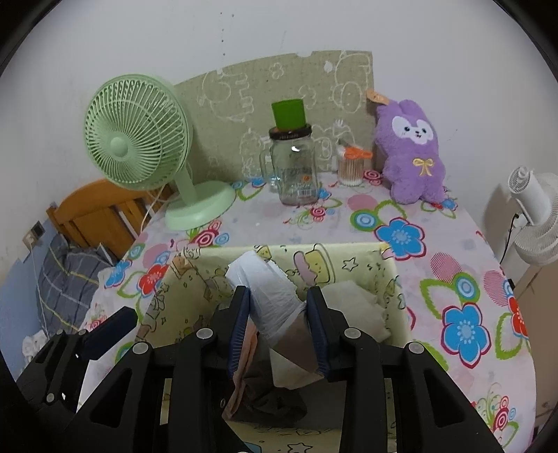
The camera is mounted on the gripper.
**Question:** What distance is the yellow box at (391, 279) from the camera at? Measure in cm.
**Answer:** 13.8 centimeters

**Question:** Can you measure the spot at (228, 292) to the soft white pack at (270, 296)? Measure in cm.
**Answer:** 11.6 centimeters

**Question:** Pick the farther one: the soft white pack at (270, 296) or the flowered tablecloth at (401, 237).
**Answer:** the flowered tablecloth

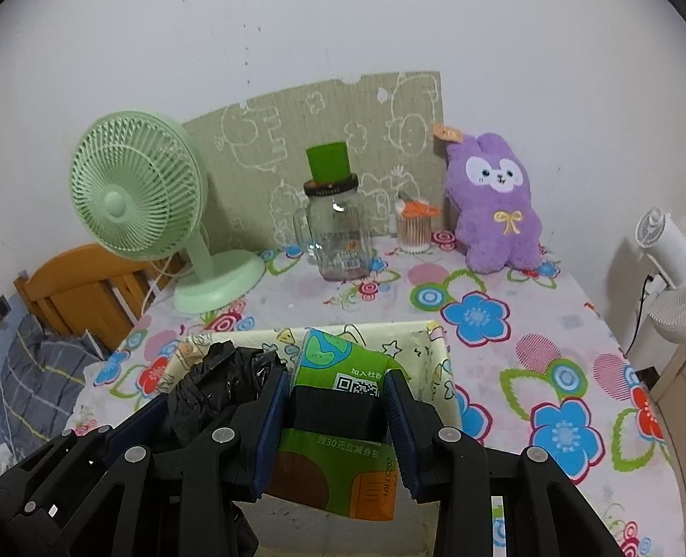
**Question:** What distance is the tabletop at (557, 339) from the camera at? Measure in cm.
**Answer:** 26.5 centimeters

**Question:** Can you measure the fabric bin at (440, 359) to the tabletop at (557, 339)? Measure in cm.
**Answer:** 20.8 centimeters

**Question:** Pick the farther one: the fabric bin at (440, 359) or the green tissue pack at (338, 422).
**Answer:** the fabric bin

